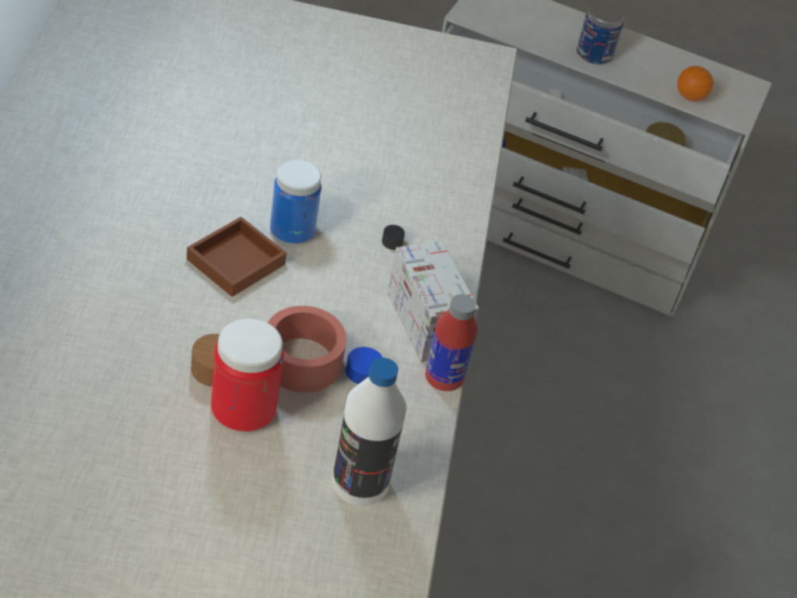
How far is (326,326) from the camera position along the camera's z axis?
169.8 centimetres

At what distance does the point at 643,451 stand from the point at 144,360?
1.49 m

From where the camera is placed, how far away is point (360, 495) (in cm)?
155.0

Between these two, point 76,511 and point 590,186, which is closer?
point 76,511

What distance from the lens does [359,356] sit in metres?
1.69

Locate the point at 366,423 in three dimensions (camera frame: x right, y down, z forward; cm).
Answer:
(-3.4, 13.2, 146.5)

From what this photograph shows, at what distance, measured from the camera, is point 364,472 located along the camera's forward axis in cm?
151.9

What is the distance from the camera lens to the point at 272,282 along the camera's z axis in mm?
1788

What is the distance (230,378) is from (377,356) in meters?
0.22

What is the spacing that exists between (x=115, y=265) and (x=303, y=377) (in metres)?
0.31

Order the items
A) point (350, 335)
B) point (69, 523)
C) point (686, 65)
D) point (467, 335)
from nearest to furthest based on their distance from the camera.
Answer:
point (69, 523)
point (467, 335)
point (350, 335)
point (686, 65)

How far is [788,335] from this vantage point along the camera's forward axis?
3.20 meters

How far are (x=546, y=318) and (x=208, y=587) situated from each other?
176.2 cm

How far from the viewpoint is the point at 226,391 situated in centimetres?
156.4

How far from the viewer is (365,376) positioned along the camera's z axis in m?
1.68

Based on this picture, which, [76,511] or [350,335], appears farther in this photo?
[350,335]

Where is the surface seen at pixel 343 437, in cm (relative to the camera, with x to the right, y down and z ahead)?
(-6.0, 15.0, 150.7)
